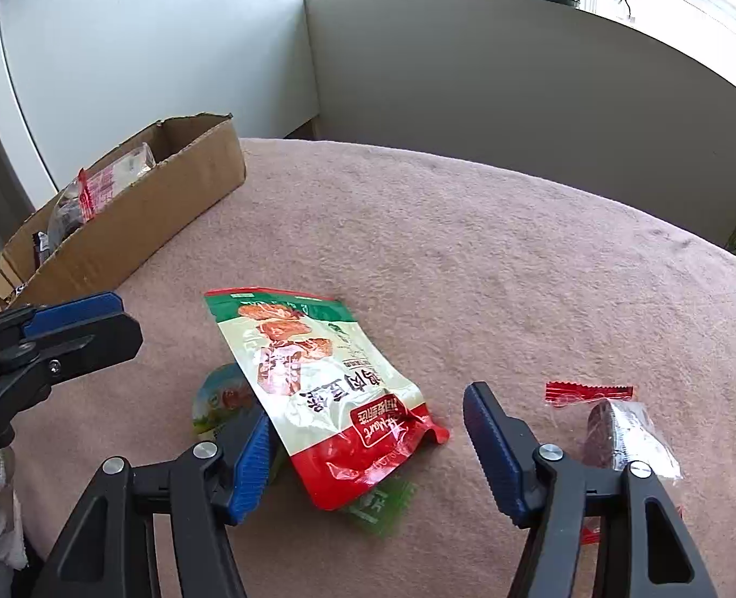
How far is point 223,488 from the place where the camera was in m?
0.067

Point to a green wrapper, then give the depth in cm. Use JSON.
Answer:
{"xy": [381, 504], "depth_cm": 10.7}

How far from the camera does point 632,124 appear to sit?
1.414 ft

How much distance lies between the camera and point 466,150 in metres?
0.660

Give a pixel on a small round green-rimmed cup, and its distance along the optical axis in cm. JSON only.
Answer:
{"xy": [222, 396], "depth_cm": 12.5}

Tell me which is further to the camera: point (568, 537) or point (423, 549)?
point (423, 549)

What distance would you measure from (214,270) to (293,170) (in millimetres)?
123

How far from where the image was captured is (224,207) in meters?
0.250

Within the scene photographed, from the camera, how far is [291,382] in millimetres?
108

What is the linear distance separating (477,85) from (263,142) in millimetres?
469

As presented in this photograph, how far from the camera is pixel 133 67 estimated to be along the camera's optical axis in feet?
0.932

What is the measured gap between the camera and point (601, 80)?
1.334 ft

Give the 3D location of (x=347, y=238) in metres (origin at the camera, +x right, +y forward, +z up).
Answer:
(-0.013, 0.210, 0.038)

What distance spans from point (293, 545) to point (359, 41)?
2.595 ft

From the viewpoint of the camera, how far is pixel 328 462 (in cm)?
9.4

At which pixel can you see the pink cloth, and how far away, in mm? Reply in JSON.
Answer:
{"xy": [508, 283], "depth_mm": 177}

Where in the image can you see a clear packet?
(615, 423)

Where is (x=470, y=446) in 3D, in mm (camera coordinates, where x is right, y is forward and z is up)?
(42, 123, -61)

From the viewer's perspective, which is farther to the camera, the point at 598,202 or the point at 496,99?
the point at 496,99

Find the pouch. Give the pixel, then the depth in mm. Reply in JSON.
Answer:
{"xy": [319, 391], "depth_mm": 109}

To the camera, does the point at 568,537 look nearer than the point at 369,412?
Yes

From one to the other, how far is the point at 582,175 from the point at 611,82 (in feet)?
0.736
